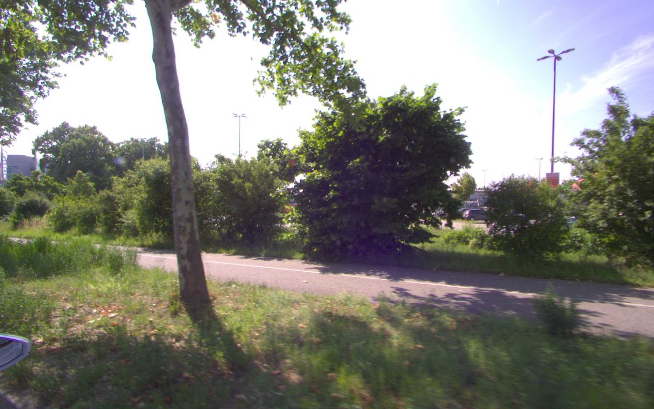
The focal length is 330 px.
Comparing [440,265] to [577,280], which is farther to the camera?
[440,265]

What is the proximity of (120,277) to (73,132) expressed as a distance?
87.6 meters

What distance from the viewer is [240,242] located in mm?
13972

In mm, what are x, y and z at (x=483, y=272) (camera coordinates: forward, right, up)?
(8052, 3752, -1437)

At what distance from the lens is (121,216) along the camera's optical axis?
2036cm

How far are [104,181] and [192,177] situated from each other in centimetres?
8218

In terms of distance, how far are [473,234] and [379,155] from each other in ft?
23.9

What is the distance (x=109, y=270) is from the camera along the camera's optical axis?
7.18 metres

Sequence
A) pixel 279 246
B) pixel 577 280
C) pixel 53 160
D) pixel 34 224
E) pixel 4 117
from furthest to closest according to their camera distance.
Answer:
pixel 53 160, pixel 34 224, pixel 4 117, pixel 279 246, pixel 577 280

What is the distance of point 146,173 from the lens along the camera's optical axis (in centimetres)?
1544

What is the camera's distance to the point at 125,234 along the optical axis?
17743 mm

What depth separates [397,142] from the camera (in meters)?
9.01

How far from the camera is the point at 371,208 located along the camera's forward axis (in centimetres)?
1027

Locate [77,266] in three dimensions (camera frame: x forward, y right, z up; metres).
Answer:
(7.83, -5.84, -1.26)

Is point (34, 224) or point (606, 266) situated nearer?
point (606, 266)

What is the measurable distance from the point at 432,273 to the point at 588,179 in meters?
4.16

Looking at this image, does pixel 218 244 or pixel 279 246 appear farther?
pixel 218 244

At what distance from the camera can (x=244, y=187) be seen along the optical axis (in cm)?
1310

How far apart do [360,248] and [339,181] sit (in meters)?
1.97

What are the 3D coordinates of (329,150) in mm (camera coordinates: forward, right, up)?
(10262, 67, 1782)

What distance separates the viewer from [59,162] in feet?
235

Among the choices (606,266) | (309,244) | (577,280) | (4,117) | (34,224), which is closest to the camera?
(577,280)

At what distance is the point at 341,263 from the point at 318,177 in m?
2.52
